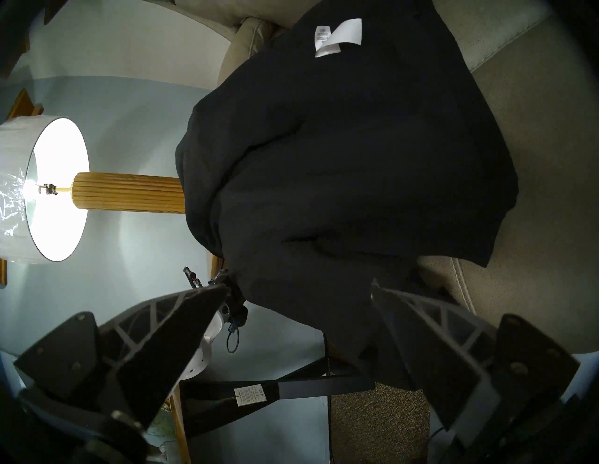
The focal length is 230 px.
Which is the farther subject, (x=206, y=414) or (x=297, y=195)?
(x=206, y=414)

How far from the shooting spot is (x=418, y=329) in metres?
0.075

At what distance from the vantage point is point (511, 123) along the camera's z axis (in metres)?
0.127

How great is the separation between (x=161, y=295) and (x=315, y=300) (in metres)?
0.973

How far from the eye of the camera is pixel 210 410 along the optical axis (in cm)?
64.4

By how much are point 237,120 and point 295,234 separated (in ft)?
0.409

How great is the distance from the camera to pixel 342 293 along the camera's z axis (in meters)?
0.206

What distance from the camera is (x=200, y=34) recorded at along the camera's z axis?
92.7 cm

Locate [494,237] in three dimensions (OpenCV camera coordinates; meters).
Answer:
(0.146, 0.007, 0.148)

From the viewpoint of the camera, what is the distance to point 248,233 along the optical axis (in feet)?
0.796

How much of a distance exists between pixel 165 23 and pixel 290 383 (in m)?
1.666

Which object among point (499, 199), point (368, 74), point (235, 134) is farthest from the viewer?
point (235, 134)

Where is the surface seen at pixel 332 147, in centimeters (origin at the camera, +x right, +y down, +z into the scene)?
(3.1, -6.8, 19.0)

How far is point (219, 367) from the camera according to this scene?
972 mm

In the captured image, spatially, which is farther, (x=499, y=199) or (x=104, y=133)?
(x=104, y=133)

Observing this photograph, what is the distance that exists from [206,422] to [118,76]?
1.707 m

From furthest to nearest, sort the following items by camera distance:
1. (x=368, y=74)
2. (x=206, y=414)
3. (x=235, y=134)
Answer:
1. (x=206, y=414)
2. (x=235, y=134)
3. (x=368, y=74)

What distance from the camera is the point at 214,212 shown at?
0.282 metres

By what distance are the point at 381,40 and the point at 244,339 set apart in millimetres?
1161

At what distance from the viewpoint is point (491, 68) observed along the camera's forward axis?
5.53 inches

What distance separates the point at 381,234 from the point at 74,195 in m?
0.831

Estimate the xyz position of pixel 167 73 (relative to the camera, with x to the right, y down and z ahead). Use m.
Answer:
(-0.721, -0.865, 1.123)

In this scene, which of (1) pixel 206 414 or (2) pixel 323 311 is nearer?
(2) pixel 323 311
